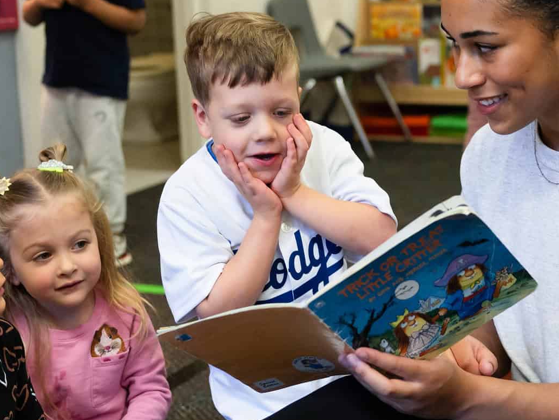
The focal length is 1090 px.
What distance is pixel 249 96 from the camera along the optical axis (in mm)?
1375

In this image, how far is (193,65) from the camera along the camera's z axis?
1.41 meters

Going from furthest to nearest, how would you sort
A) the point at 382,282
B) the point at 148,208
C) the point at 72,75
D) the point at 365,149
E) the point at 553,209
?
the point at 365,149
the point at 148,208
the point at 72,75
the point at 553,209
the point at 382,282

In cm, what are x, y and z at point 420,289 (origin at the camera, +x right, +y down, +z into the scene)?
(14, 8, 110)

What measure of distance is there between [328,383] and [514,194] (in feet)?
1.06

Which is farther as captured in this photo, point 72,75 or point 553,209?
point 72,75

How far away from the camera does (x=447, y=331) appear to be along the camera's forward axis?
116cm

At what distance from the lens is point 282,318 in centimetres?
110

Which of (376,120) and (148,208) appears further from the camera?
(376,120)

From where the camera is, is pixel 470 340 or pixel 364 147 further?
pixel 364 147

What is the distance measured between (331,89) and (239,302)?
396 centimetres

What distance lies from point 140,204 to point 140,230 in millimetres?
381

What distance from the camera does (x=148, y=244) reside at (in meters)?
3.57

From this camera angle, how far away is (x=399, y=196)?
4.03 m

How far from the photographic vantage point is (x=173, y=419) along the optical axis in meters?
2.22

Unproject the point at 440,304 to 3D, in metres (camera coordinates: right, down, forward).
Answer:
(0.17, 0.10, 1.13)

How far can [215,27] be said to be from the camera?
4.61ft

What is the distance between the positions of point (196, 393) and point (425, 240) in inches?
55.4

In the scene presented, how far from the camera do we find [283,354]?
122 centimetres

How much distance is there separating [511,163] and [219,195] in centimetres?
38

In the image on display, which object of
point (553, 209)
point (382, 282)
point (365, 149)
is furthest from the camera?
point (365, 149)

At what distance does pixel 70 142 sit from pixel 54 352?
6.43 ft

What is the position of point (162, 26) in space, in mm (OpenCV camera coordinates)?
(-645, -1005, 5987)
